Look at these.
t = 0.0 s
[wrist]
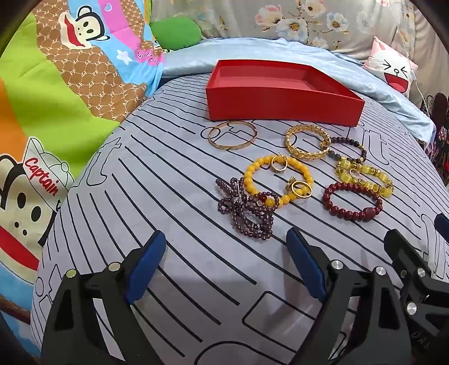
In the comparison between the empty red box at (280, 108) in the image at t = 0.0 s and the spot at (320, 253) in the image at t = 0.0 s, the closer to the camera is the spot at (320, 253) in the image at t = 0.0 s.
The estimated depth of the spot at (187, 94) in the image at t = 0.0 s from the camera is 316 mm.
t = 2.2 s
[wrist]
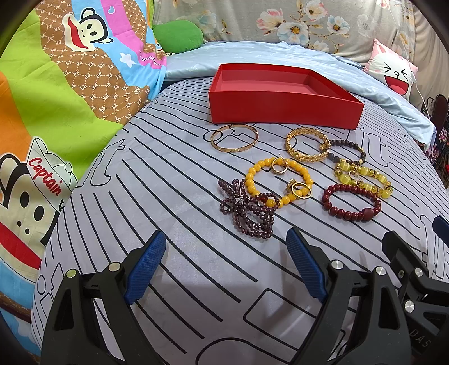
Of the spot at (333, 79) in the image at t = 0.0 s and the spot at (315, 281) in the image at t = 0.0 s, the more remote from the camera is the spot at (333, 79) in the image at t = 0.0 s.
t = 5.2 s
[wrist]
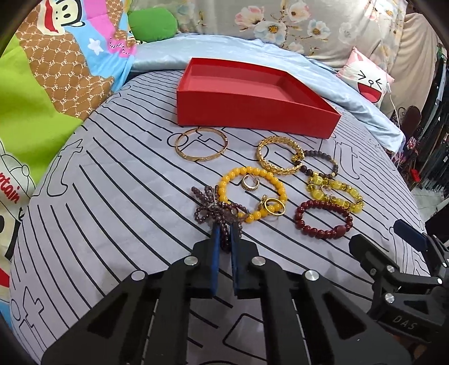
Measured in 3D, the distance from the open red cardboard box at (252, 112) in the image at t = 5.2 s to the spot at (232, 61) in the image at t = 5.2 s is 237 mm.
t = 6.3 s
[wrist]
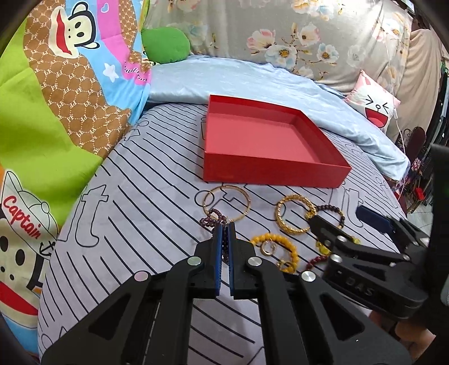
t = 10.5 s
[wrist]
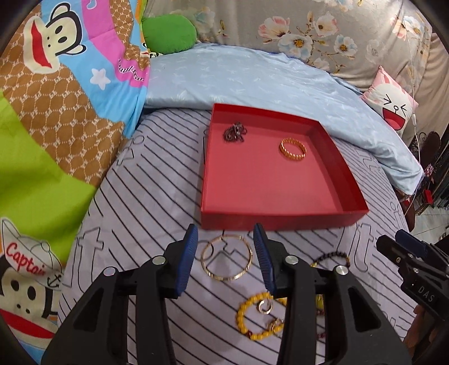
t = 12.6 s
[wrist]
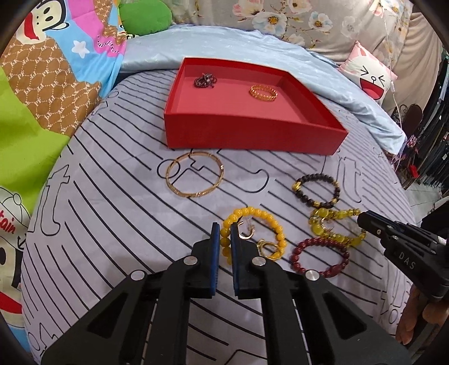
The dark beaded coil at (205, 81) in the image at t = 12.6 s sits 298 mm from the camera.
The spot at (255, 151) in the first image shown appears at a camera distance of 186 mm.
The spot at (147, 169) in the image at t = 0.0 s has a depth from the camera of 179 mm.
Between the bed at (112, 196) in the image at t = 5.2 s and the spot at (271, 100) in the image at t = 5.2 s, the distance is 206 mm.
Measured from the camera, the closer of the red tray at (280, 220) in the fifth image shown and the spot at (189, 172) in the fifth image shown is the red tray at (280, 220) in the fifth image shown.
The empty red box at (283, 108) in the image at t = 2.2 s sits 211 mm from the camera.
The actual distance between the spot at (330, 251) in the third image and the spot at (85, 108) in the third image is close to 425 mm.
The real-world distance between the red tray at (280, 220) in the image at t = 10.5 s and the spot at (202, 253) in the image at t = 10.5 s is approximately 99 mm.
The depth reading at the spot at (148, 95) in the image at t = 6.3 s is 389 mm.
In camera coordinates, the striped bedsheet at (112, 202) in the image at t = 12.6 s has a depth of 144 mm.
